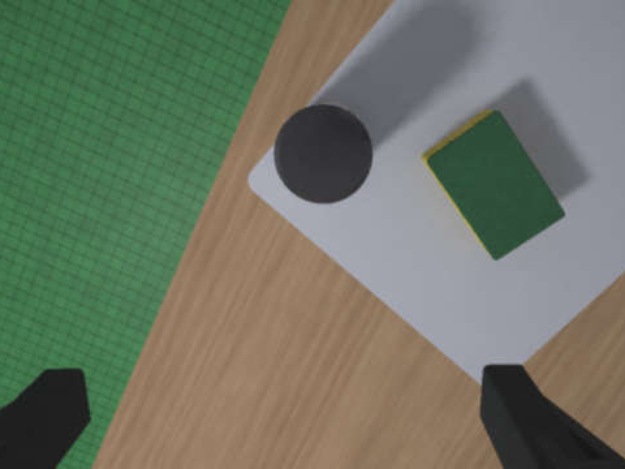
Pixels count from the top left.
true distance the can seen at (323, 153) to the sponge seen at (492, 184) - 0.162 m
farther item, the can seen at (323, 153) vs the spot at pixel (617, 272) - the spot at pixel (617, 272)
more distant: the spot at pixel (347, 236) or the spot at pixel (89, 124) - the spot at pixel (89, 124)
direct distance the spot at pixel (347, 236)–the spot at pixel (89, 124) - 1.162 m
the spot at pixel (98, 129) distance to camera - 1.419 m
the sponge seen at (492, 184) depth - 0.425 m
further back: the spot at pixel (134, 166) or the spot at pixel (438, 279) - the spot at pixel (134, 166)
